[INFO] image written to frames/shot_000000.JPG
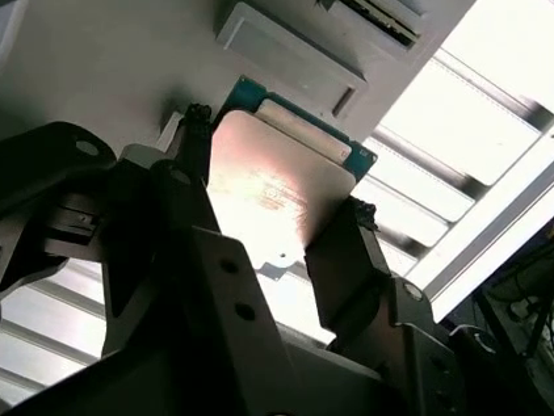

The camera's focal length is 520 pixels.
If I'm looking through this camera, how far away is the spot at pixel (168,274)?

approx. 0.085 m

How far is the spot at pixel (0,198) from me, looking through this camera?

approx. 0.081 m

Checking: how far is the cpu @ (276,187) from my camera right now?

approx. 0.145 m

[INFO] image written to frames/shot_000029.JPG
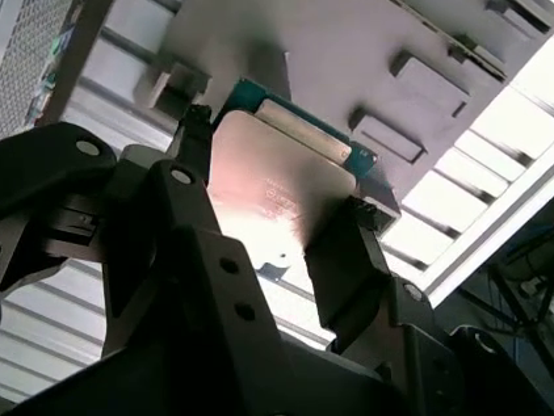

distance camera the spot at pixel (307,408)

approx. 0.067 m

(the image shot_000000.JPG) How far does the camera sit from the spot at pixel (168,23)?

approx. 0.194 m

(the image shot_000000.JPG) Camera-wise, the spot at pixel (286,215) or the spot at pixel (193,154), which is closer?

the spot at pixel (193,154)

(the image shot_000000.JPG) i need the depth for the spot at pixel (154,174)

approx. 0.107 m

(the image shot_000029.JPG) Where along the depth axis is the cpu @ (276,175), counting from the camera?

approx. 0.151 m

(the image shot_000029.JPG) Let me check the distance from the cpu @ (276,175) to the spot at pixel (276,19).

approx. 0.226 m

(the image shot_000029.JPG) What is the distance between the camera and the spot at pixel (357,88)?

approx. 0.372 m

